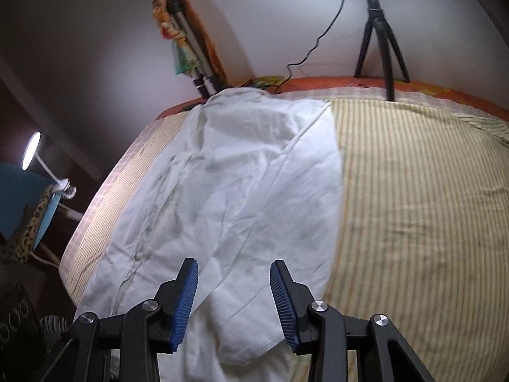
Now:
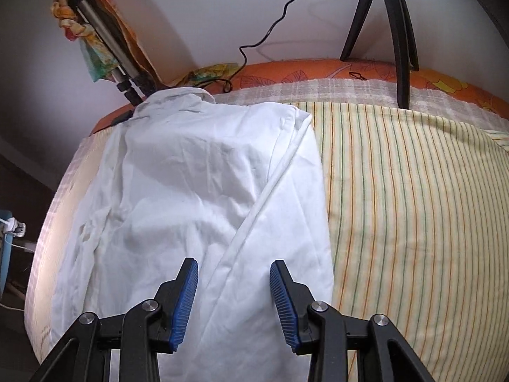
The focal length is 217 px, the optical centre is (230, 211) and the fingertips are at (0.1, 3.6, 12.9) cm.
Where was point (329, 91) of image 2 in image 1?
[343, 94]
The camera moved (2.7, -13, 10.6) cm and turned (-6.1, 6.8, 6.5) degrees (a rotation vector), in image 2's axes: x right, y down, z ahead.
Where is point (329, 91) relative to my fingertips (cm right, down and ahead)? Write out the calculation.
Same point in image 1: (343, 94)
Lens distortion: too large to triangulate
Depth by eye ~ 20.7 cm
Right of the camera ~ 11.6 cm
Down from the camera ~ -14.1 cm
Offset = (right, down, depth) - fingertips = (11.6, -14.1, 20.7) - (0.1, 3.6, 12.9) = (11.5, -17.7, 7.8) cm
Between the fingers? no
